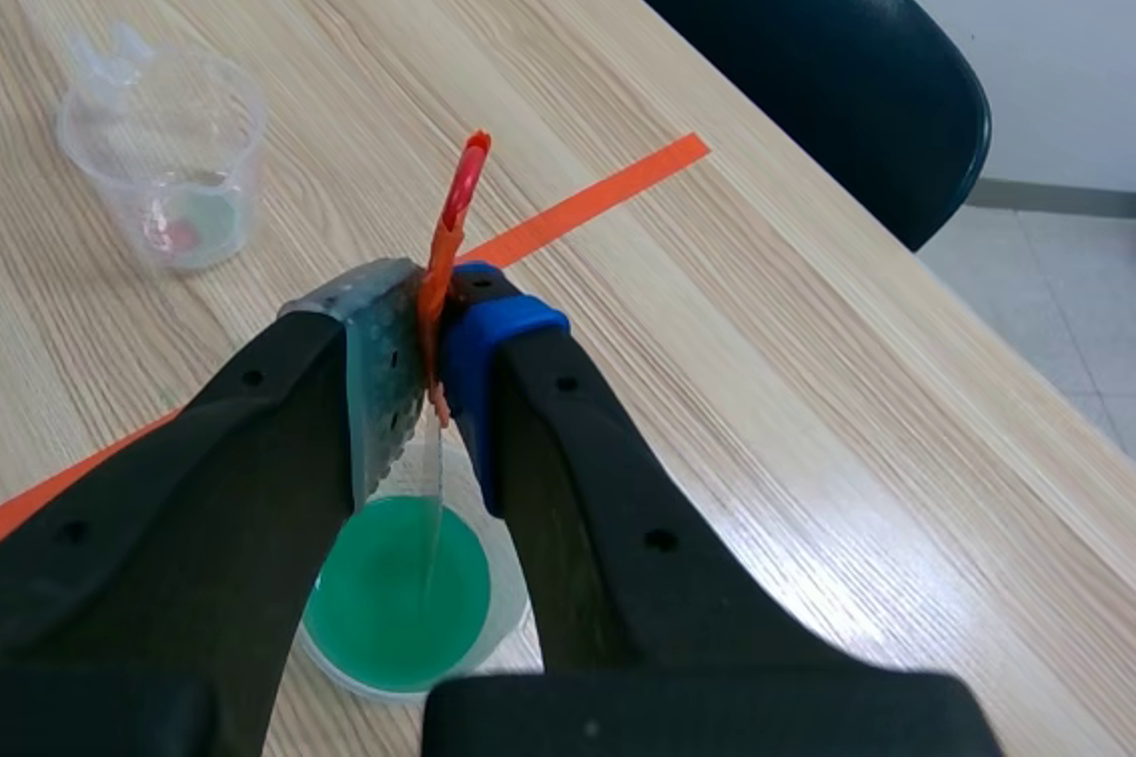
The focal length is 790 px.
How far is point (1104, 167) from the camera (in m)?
1.496
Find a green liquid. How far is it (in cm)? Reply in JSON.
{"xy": [395, 625], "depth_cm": 34.4}
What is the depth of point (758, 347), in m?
0.466
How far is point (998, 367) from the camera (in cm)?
48.9
